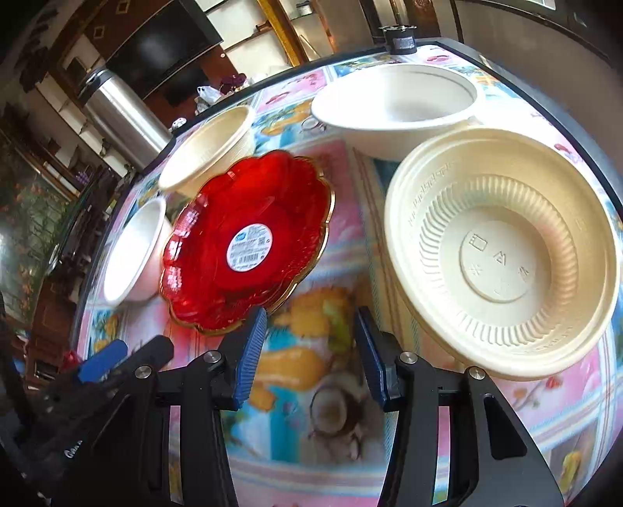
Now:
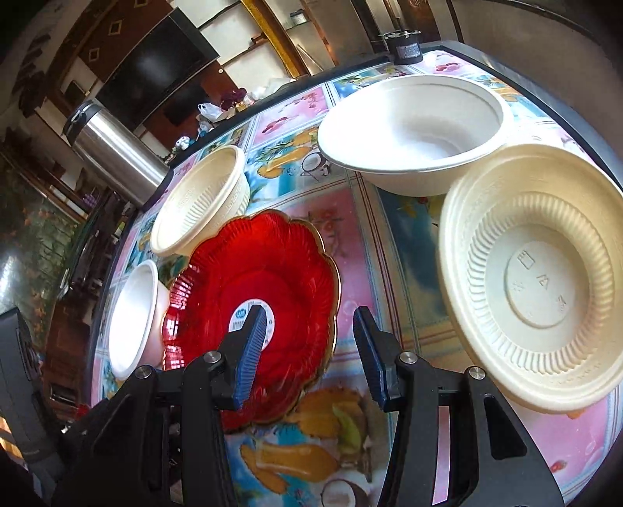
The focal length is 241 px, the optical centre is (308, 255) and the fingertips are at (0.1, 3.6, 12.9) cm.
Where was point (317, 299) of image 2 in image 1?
[312, 218]
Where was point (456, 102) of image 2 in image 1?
[439, 88]
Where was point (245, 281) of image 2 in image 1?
[247, 210]
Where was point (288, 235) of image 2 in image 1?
[291, 169]
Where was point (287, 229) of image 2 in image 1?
[291, 164]
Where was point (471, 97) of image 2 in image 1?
[453, 84]
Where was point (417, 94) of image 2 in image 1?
[407, 79]
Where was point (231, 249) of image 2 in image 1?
[237, 183]
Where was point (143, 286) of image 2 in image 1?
[147, 223]
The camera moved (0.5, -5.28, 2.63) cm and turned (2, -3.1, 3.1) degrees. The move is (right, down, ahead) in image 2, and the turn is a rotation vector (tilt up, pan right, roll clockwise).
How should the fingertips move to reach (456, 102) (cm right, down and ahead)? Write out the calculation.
Match in image 1: (439, 88)
Lens distortion: too large to triangulate
Depth ≈ 14.5 cm
Right of the camera ≈ 12.6 cm
Down from the camera ≈ -13.0 cm
From the fingertips = (right, down, depth) - fingertips = (12.6, -13.0, 14.5) - (0.1, 3.6, 12.9) = (12.5, -16.6, 1.6) cm
Is that point where the fingertips would close? no
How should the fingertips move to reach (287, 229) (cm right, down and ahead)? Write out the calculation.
Match in image 1: (291, 164)
Lens distortion: too large to triangulate
Depth ≈ 17.2 cm
Right of the camera = (x - centre x) · depth / focal length = (287 - 308) · 17.2 / 241 = -1.5 cm
Down from the camera = (y - centre y) · depth / focal length = (229 - 255) · 17.2 / 241 = -1.9 cm
From the fingertips = (right, down, depth) - fingertips = (-1.5, -1.9, 17.2) - (0.1, 3.6, 12.9) = (-1.6, -5.5, 4.3) cm
Is that point where the fingertips would close? no
